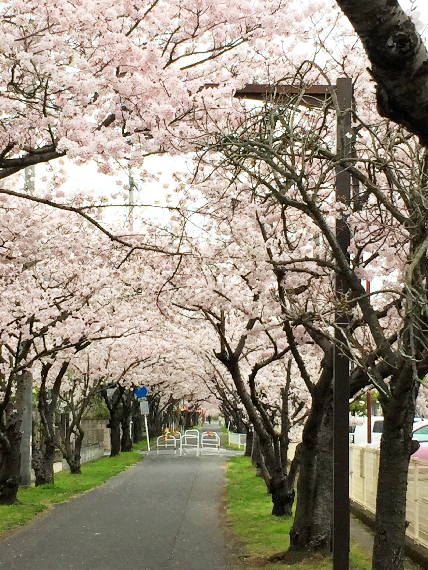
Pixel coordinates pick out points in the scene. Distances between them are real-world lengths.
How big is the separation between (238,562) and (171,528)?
11.3ft

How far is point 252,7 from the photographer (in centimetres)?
826

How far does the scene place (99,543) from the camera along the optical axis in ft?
37.3

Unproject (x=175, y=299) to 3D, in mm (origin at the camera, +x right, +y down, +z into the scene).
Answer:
(-810, 300, 14984)

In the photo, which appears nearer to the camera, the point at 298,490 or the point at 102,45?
the point at 102,45

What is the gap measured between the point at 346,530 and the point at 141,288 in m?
10.6

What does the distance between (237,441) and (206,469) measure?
17590 millimetres

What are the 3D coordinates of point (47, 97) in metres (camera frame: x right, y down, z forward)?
(-1.78, -2.02, 7.72)

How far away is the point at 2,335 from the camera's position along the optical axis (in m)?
15.8

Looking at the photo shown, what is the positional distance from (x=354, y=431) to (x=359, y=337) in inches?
760

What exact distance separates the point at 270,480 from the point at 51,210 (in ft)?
23.1

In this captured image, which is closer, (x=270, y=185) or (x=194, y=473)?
(x=270, y=185)

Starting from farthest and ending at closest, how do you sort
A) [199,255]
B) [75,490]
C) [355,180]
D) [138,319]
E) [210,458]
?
1. [210,458]
2. [138,319]
3. [75,490]
4. [199,255]
5. [355,180]

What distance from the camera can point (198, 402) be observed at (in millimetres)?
79688

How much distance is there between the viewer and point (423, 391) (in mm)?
19234

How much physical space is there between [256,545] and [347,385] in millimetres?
5324

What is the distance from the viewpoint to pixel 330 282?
7680mm

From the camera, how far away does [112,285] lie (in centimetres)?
1730

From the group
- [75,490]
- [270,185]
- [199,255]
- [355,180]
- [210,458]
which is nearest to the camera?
[270,185]

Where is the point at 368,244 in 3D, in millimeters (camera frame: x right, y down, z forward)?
(2058, -536, 9562)

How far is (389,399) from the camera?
6.15 meters

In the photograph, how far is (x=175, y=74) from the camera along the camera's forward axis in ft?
25.8

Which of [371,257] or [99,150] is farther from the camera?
[371,257]
